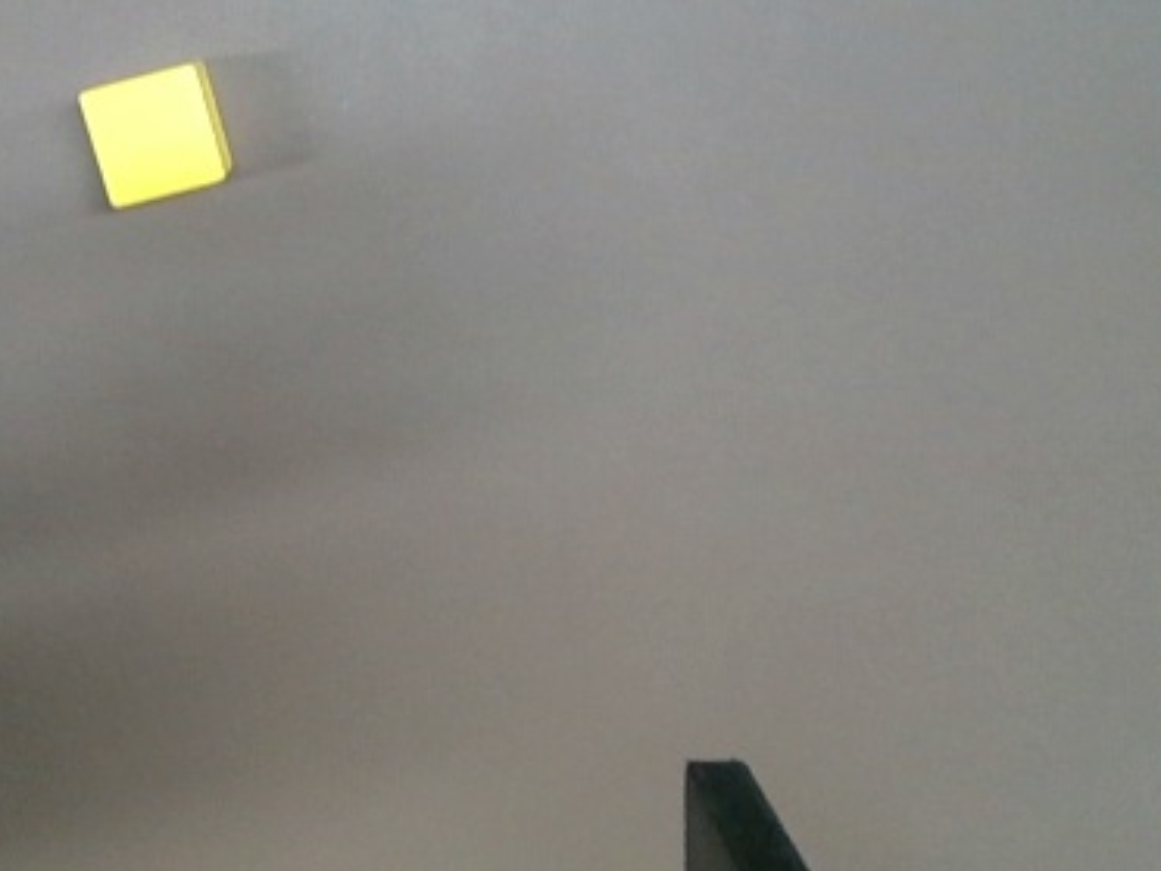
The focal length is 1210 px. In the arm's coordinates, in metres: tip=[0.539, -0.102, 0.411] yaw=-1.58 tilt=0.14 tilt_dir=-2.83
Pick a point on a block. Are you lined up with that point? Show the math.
Block: pixel (157, 123)
Where the gripper would land: (338, 255)
Gap right in the image: about -0.076 m
Gap up in the image: about 0.065 m
Image right, in the arm's axes = (cos(yaw), sin(yaw)) = (cos(-1.58), sin(-1.58)) = (-0.009, -1.000)
Image up, in the arm's axes = (-sin(yaw), cos(yaw)) = (1.000, -0.009)
Move = gap right * image right + gap up * image up = -0.076 * (-0.009, -1.000) + 0.065 * (1.000, -0.009) = (0.066, 0.075) m
Goal = tip + move = (0.539, -0.102) + (0.066, 0.075) = (0.605, -0.027) m
Length of the move = sqrt(0.066^2 + 0.075^2) = 0.100 m
Lined up (within 0.02 m)? 0.100 >= 0.02, so no
